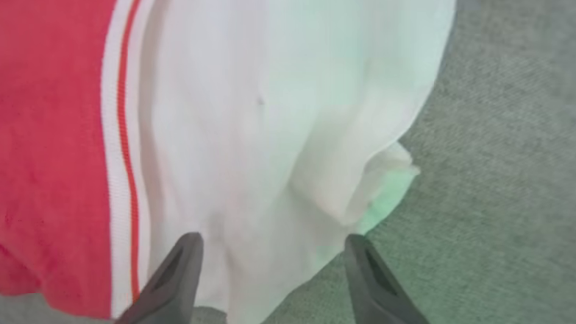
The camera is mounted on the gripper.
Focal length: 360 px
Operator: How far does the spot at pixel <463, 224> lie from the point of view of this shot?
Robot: The spot at pixel <463, 224> appears at a camera distance of 11.2cm.
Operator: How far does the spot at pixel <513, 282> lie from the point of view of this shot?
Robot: The spot at pixel <513, 282> appears at a camera distance of 11.2cm.
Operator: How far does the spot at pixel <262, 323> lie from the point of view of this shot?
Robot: The spot at pixel <262, 323> appears at a camera distance of 12.8cm.
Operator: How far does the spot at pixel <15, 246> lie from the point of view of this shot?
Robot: The spot at pixel <15, 246> appears at a camera distance of 12.7cm.
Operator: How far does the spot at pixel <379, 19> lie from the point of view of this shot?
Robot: The spot at pixel <379, 19> appears at a camera distance of 10.7cm.
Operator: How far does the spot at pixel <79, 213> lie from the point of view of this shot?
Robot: The spot at pixel <79, 213> appears at a camera distance of 12.4cm.
